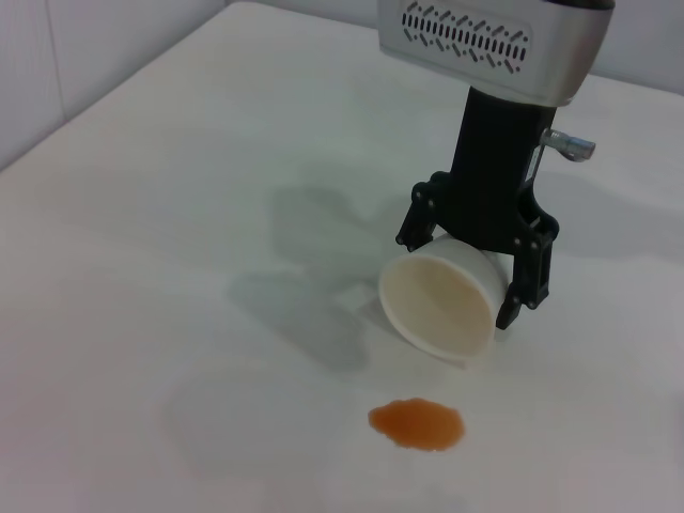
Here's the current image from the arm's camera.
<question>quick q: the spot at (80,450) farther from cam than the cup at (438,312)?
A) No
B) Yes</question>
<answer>A</answer>
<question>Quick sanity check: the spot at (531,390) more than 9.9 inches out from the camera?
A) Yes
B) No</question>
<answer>A</answer>
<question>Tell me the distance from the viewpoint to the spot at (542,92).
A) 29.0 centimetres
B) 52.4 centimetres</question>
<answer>A</answer>
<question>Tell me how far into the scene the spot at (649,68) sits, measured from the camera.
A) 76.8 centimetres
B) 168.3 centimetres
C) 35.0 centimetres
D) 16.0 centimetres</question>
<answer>A</answer>
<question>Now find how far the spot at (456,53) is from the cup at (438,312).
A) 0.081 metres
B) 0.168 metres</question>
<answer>B</answer>
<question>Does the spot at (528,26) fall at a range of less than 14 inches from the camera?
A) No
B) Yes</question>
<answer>B</answer>
